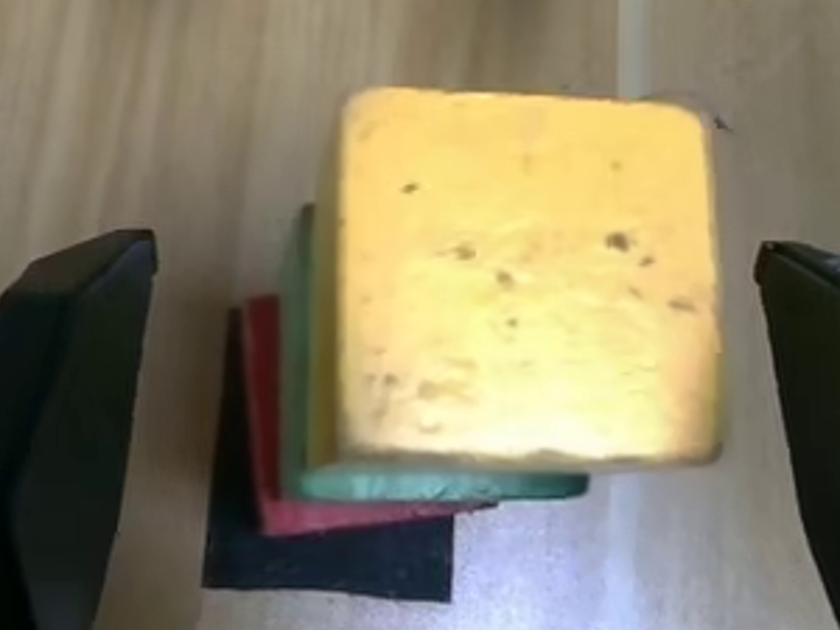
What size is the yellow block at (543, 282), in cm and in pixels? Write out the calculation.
True span ~ 3.8 cm
Edge pixels: (317, 276), (717, 288)
Span in pixels = sqrt((717 - 317)**2 + (288 - 276)**2) = 400 px
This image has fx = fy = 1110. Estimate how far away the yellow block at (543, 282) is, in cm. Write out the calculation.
Distance from the camera = focal length * true span / span in pixels = 1110 * 3.8 / 400 = 10.5 cm
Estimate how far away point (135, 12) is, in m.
0.24
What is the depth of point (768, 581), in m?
0.23
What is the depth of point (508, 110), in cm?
10.6
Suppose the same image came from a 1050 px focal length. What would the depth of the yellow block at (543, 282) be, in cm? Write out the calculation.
Distance from the camera = focal length * true span / span in pixels = 1050 * 3.8 / 400 = 10.0 cm
